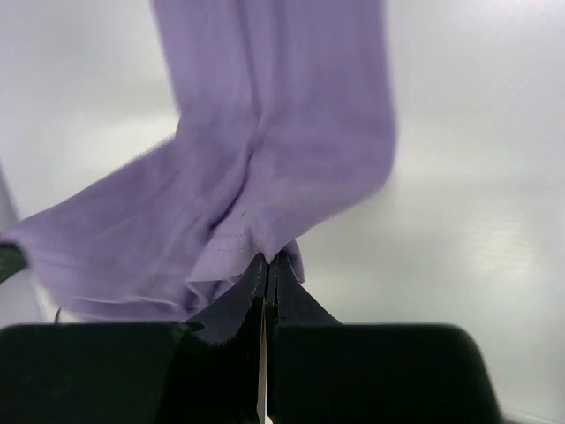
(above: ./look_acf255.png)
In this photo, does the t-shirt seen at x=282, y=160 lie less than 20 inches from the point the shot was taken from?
Yes.
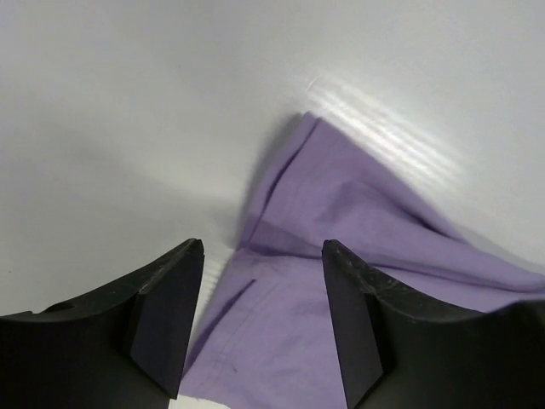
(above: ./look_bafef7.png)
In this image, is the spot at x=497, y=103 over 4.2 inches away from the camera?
Yes.
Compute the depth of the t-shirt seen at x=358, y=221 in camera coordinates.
8.4 inches.
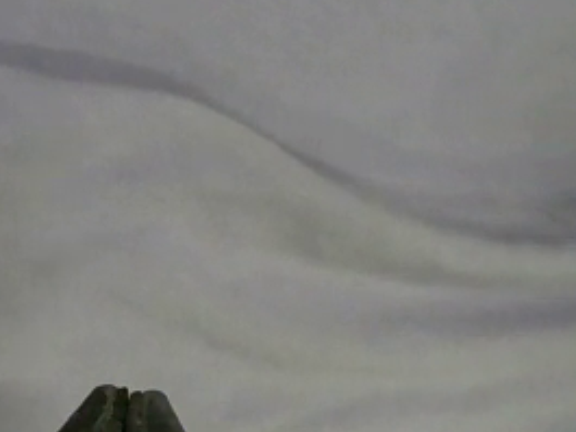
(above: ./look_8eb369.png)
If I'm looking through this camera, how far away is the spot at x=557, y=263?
10.0 inches.
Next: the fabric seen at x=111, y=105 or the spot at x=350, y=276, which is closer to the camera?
The fabric seen at x=111, y=105.
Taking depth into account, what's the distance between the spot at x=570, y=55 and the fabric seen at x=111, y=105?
5.1 inches.
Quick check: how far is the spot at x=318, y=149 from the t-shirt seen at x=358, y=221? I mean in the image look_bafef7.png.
2.1 inches.
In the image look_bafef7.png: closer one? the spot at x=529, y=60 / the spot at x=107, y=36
The spot at x=107, y=36.
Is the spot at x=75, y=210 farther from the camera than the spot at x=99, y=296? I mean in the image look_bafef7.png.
Yes.
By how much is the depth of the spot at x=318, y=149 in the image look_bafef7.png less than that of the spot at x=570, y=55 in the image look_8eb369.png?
1.8 inches.
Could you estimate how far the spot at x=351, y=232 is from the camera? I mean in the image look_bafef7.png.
8.4 inches.
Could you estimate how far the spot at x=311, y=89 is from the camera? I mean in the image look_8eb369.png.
8.0 inches.
